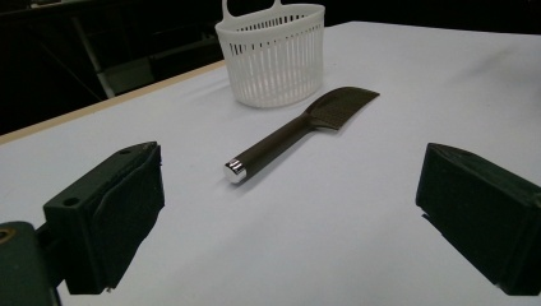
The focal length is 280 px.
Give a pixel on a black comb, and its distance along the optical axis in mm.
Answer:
[300, 128], 273 mm

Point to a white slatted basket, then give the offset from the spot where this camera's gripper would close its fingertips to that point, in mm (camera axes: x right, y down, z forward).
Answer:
[273, 54], offset (-6, -111, 182)

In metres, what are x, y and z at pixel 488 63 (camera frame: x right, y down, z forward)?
(0.308, -0.126, 0.385)

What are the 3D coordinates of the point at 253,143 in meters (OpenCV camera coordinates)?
(-0.016, -0.009, 0.276)

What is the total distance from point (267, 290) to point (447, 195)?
0.356ft

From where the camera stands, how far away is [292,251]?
0.554 feet

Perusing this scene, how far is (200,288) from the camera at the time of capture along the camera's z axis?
0.509 ft

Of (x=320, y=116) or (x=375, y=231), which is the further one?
(x=320, y=116)

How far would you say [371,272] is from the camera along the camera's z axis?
0.153m

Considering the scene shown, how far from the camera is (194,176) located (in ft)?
0.791

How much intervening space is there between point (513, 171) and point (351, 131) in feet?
0.420

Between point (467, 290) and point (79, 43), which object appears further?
point (79, 43)

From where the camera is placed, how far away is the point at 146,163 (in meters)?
0.086

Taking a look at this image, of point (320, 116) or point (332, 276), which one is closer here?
point (332, 276)

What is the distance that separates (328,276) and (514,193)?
0.112 m

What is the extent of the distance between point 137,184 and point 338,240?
0.431ft

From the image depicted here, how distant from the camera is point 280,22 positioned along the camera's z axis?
379 mm

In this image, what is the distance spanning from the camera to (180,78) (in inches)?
20.94

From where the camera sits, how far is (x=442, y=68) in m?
0.387
